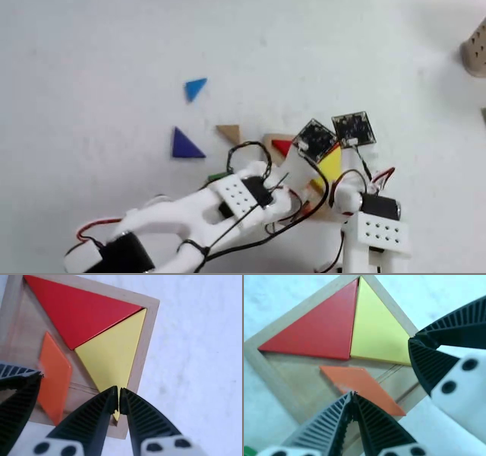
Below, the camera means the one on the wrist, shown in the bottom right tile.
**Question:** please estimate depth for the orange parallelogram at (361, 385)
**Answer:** 14 cm

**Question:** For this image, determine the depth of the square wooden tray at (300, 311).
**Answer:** 14 cm

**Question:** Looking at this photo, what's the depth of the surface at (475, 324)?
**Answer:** 10 cm

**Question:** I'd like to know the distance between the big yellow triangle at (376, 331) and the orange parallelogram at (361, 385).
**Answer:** 5 cm

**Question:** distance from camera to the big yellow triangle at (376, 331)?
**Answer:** 14 cm

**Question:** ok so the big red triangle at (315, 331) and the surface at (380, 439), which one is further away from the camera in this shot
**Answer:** the big red triangle at (315, 331)

